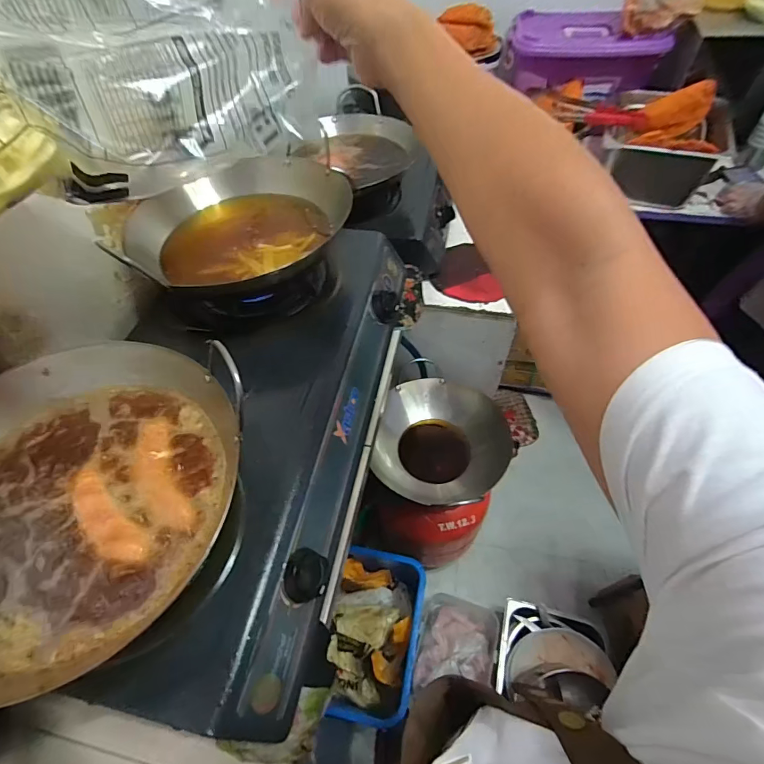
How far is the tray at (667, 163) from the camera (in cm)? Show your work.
Edge pixels: (601, 148), (734, 148)
True size ≈ 30.7 cm
Size in pixels = 734 - 601 = 133 px
Focal length ≈ 420 px
Depth = focal length · true size / size in pixels = 420 · 30.7 / 133 = 96.9 cm
